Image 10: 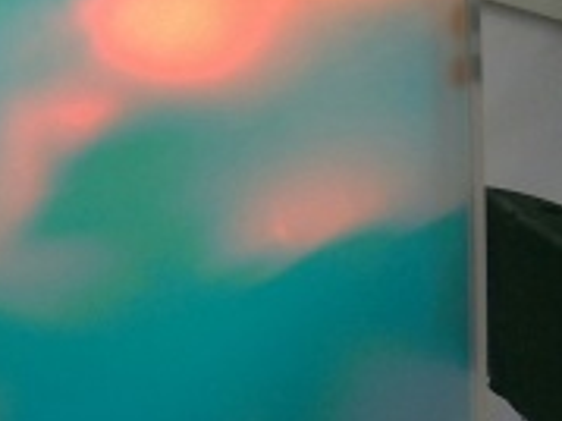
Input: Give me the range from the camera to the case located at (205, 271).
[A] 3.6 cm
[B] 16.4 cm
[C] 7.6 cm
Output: [C]
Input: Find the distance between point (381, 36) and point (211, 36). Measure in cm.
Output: 1.9 cm
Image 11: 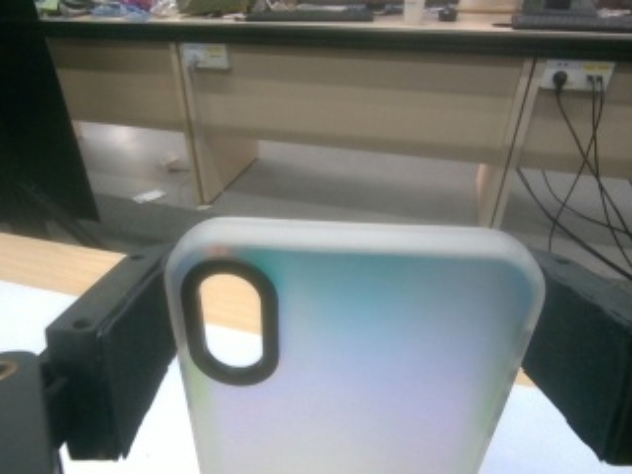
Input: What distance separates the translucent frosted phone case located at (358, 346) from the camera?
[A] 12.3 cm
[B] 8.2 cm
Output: [B]
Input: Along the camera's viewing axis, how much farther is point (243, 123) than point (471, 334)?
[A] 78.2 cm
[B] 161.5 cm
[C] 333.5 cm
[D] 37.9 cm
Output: [B]
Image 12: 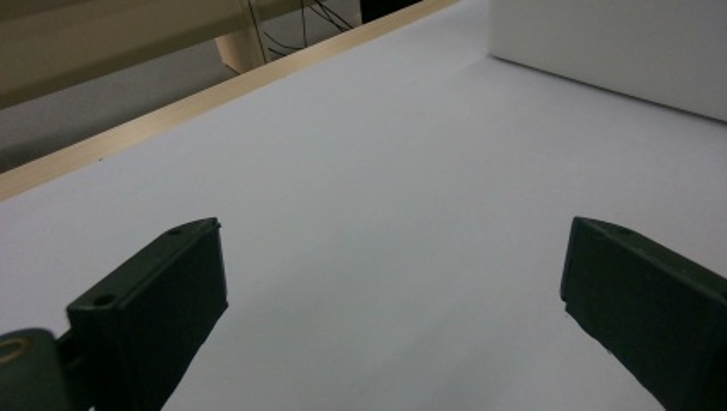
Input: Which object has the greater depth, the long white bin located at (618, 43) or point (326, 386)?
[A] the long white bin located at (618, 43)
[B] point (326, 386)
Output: [A]
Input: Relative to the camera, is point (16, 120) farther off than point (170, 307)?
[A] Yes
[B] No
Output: [A]
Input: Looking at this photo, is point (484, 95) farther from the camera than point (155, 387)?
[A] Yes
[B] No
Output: [A]
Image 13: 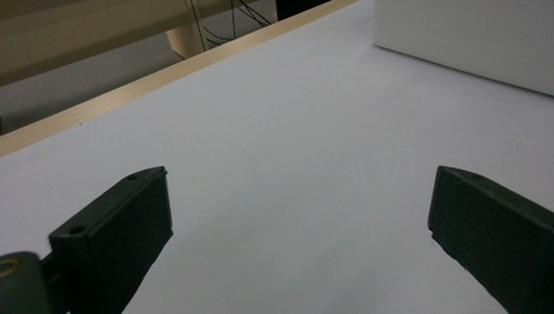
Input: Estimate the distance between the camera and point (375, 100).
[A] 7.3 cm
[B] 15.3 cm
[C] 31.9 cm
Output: [C]
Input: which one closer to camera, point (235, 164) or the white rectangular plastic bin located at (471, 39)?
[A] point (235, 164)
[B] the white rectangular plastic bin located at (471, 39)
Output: [A]
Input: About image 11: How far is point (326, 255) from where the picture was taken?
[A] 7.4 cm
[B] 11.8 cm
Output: [A]
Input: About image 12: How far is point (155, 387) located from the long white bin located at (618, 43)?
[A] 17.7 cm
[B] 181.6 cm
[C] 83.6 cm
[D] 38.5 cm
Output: [D]
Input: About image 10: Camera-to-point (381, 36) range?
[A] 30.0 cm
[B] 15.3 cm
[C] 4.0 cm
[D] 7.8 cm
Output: [D]
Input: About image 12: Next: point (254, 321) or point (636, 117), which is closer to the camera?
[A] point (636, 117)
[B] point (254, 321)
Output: [B]
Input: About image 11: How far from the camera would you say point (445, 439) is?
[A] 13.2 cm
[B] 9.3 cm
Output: [B]
